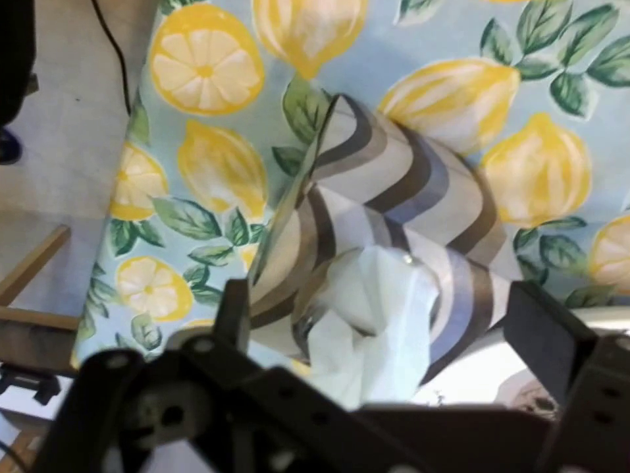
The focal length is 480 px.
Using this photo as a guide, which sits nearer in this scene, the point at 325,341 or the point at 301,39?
the point at 325,341

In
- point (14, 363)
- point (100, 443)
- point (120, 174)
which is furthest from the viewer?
point (14, 363)

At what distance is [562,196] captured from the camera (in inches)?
13.32

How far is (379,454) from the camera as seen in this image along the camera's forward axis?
0.239 feet

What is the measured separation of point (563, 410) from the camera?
0.290 feet

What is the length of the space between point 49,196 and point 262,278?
1.387 m

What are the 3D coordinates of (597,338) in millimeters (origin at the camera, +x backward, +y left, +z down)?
(-122, -69, 25)

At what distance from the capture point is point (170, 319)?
46.8 centimetres

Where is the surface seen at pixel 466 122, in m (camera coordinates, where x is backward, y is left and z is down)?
(-0.318, -0.098, -0.074)

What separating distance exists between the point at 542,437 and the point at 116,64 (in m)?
1.273

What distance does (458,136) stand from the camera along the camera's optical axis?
0.324 metres

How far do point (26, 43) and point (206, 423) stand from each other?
0.342 meters

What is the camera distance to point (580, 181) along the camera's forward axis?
33.0 cm

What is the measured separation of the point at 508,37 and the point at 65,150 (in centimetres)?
130.1

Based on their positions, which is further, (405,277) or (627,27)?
(627,27)

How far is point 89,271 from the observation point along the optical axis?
1.546m

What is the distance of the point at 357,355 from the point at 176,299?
28.4 cm

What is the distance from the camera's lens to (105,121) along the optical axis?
124.3 cm

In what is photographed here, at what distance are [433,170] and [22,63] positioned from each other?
30.1cm

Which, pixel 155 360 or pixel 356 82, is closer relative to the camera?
pixel 155 360

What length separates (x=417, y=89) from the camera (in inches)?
12.23

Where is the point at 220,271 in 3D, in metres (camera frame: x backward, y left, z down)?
(-0.422, 0.084, 0.031)

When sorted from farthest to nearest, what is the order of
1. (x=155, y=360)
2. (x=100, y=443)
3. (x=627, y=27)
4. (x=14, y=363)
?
(x=14, y=363) > (x=627, y=27) > (x=155, y=360) > (x=100, y=443)
